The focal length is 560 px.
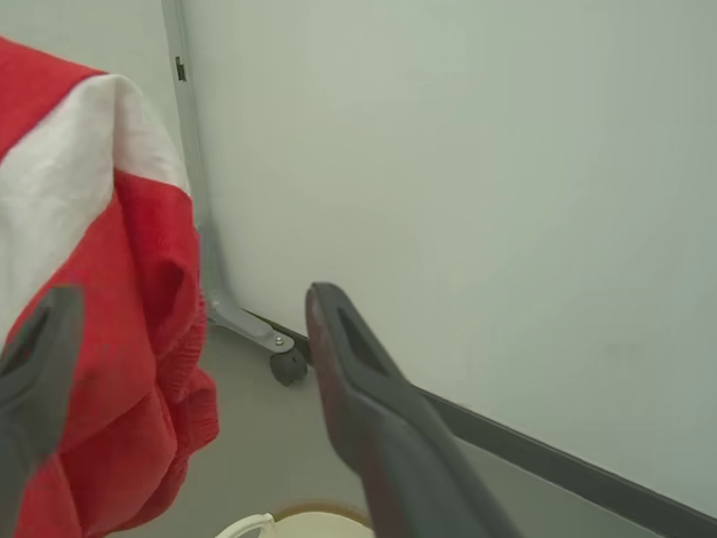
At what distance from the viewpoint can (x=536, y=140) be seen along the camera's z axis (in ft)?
2.012

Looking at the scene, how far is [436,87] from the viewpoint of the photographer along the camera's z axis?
2.140 feet

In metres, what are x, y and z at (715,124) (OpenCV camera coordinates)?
(0.280, -0.116, 0.528)

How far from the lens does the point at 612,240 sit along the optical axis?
607 mm

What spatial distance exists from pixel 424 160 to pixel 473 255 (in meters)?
0.123

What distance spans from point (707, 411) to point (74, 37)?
0.832 m

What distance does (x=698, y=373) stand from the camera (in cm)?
60.5

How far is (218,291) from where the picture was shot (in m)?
0.979

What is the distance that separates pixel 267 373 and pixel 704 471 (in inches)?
23.18

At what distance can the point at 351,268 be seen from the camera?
2.670 ft

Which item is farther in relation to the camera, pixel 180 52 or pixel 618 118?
pixel 180 52

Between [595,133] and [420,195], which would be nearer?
[595,133]

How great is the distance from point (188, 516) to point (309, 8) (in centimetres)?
66.3

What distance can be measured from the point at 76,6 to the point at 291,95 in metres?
0.309

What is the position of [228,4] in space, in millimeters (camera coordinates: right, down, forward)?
(-179, -371, 775)

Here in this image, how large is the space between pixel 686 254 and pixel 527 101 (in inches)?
7.78

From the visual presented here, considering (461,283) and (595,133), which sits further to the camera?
(461,283)

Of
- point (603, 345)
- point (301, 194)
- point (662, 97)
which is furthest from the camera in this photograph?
point (301, 194)

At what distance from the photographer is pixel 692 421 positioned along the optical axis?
0.626 m

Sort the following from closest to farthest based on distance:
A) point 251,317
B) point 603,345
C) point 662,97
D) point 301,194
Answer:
point 662,97, point 603,345, point 301,194, point 251,317

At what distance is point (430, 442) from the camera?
3.28 inches

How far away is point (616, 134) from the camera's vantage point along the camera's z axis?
22.51 inches

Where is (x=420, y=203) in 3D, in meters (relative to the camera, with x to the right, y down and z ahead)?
(0.070, -0.079, 0.716)
